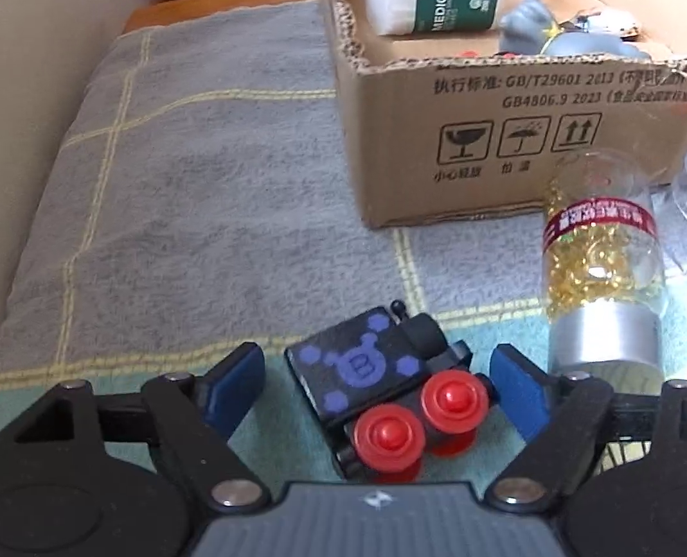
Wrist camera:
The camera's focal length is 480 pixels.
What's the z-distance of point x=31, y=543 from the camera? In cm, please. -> Its depth is about 4.6cm.
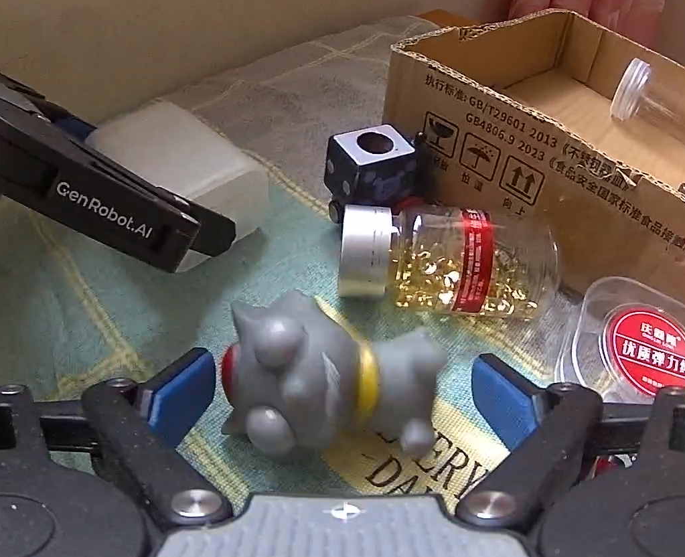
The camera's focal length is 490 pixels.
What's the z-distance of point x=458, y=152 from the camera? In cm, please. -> Its depth is about 23.8cm.
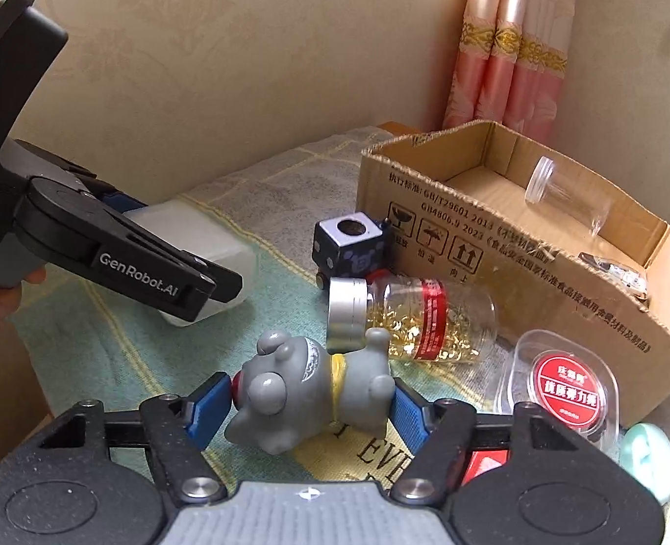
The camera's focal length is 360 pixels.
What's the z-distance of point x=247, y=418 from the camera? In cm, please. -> Its depth is about 12.5cm.
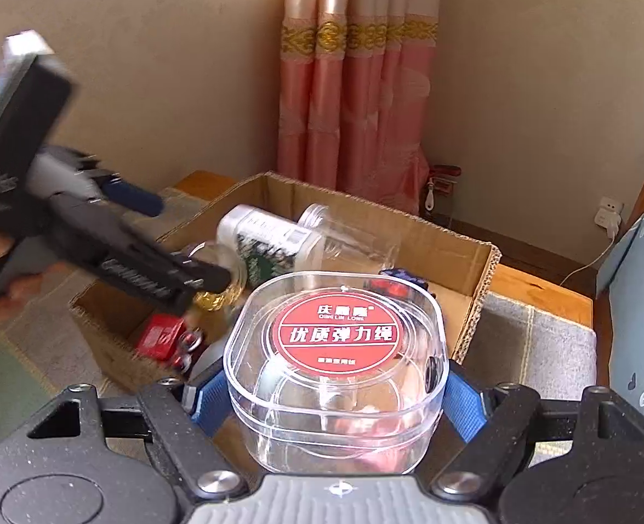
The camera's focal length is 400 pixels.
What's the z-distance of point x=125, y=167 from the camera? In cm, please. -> Its depth is about 48.0cm.
